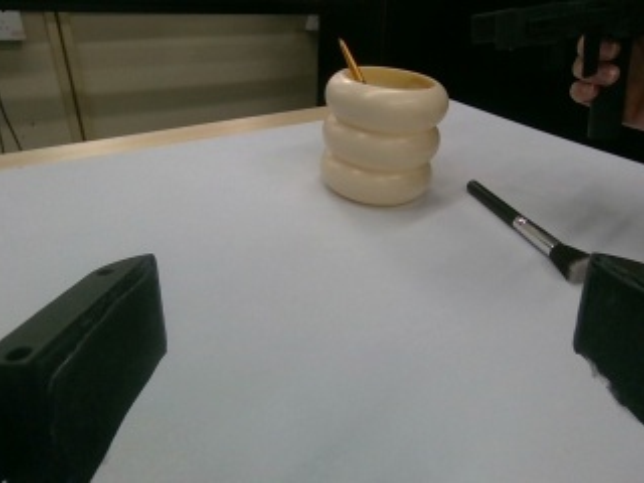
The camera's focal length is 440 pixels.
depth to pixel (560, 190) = 44.2 centimetres
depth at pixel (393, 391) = 21.6 centimetres
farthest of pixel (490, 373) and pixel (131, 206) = Pixel (131, 206)
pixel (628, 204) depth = 42.7 centimetres
